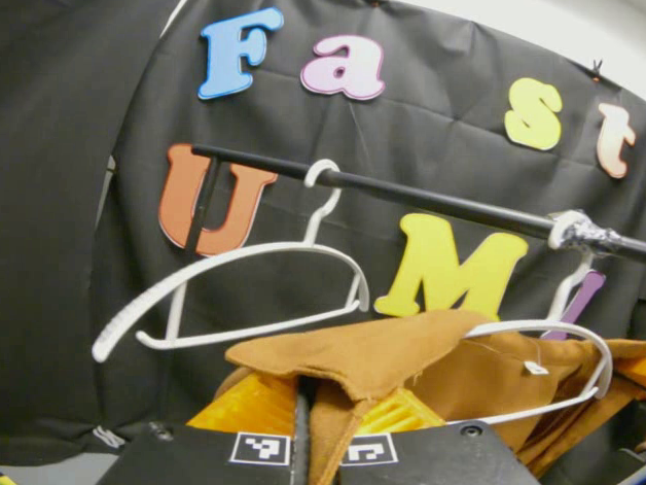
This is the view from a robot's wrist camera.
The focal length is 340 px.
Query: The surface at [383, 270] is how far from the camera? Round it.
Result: approximately 67 cm
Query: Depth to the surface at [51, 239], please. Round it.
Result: approximately 53 cm
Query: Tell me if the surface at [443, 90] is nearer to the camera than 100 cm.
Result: yep
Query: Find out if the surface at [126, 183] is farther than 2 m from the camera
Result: nope
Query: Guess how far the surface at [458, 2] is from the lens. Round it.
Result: approximately 62 cm
